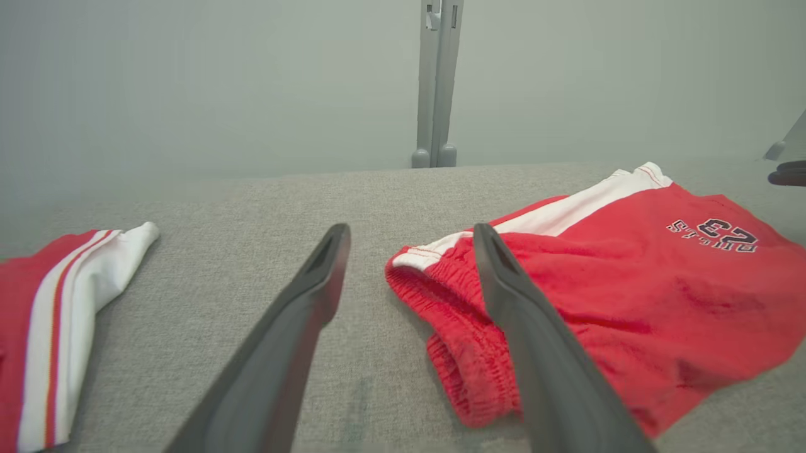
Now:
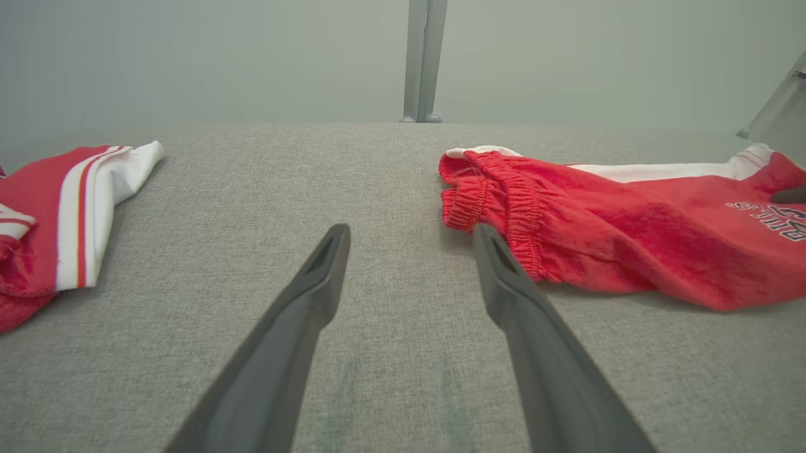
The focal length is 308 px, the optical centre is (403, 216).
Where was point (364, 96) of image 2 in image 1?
[375, 130]
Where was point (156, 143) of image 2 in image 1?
[148, 225]
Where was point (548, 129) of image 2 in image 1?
[584, 173]
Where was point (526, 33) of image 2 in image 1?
[545, 56]
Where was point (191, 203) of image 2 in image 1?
[184, 304]
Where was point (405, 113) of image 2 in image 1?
[419, 146]
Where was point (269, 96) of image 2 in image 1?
[277, 135]
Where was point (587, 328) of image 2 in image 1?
out of view
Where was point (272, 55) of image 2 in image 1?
[279, 95]
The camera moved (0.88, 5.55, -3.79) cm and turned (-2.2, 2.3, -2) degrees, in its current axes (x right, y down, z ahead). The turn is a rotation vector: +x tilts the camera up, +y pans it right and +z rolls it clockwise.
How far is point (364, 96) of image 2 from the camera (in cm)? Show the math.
Match in image 1: (375, 130)
Lens distortion: small
Corrected for the turn = (375, 130) rotated by (2.2, -2.3, 2) degrees = (365, 116)
Shift in y = 116 - 96 = 20 px
Pixels from centre = 116 - 216 = -100 px
Depth = (focal length * move down - pixels from centre * move ahead) / shift = (308 * 5.55 - (-100) * (-3.79)) / 20 = (1709.4 - 379) / 20 = 1330.4 / 20 = 66.5 cm
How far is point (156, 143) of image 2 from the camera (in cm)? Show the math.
Match in image 1: (148, 225)
Lens distortion: small
Corrected for the turn = (148, 225) rotated by (2.2, -2.3, 2) degrees = (126, 204)
Shift in y = 204 - 143 = 61 px
Pixels from centre = 204 - 216 = -12 px
Depth = (focal length * move down - pixels from centre * move ahead) / shift = (308 * 5.55 - (-12) * (-3.79)) / 61 = (1709.4 - 45.48) / 61 = 1663.92 / 61 = 27.3 cm
